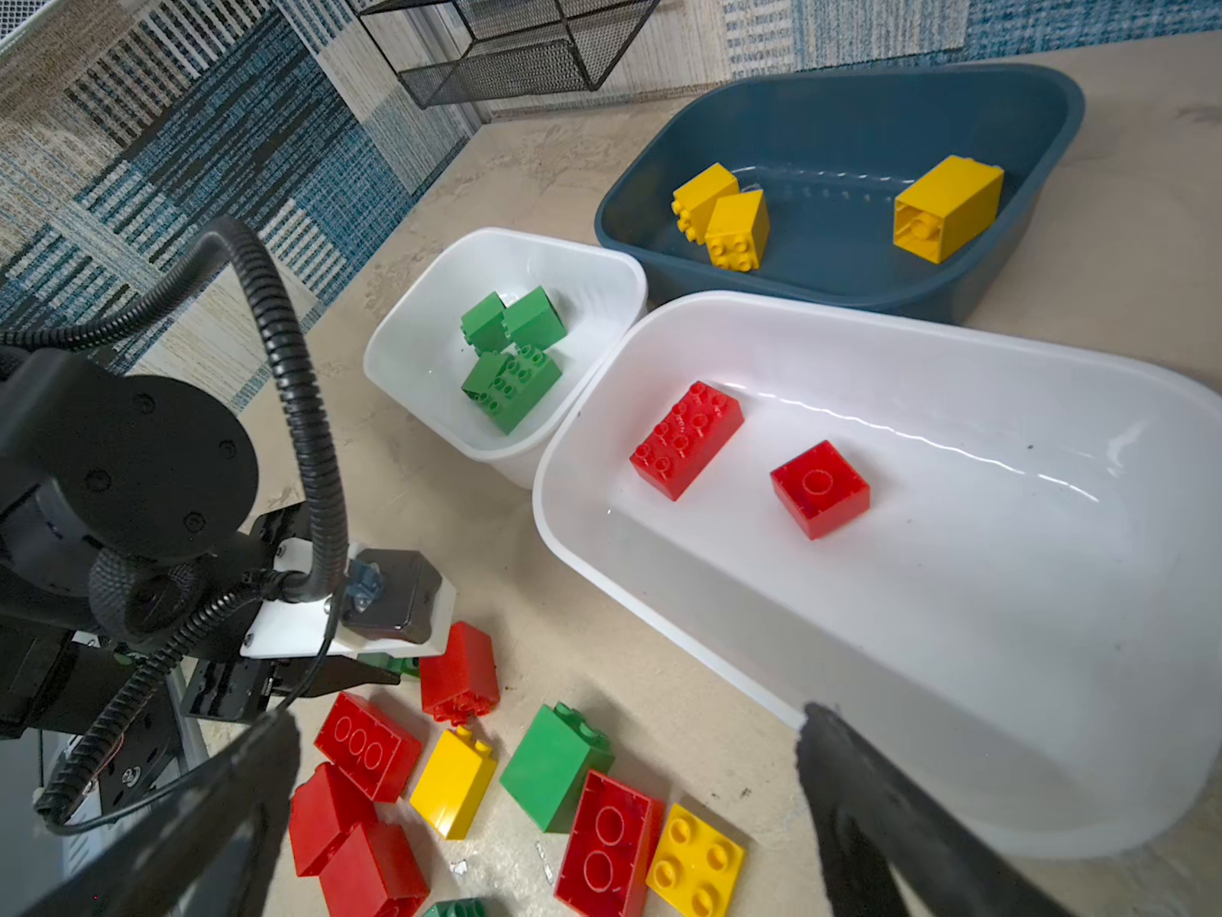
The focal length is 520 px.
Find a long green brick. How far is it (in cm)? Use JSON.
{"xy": [565, 750], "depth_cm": 24.0}
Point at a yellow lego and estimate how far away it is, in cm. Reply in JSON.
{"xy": [947, 208], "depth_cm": 28.1}
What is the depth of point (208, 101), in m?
0.608
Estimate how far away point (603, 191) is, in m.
0.526
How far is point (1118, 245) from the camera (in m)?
0.262
